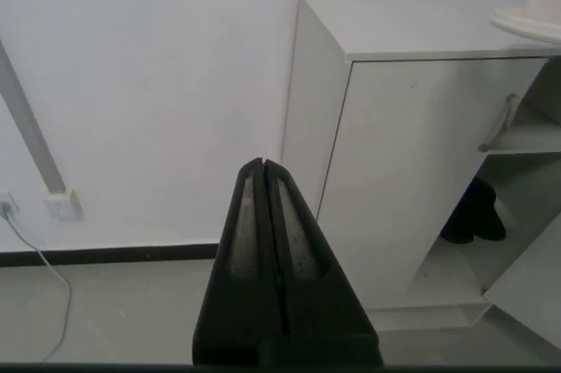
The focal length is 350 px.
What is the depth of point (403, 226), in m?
0.637
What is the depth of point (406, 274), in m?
0.759
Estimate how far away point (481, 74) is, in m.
0.432
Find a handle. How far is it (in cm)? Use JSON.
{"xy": [507, 116], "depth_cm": 47.2}
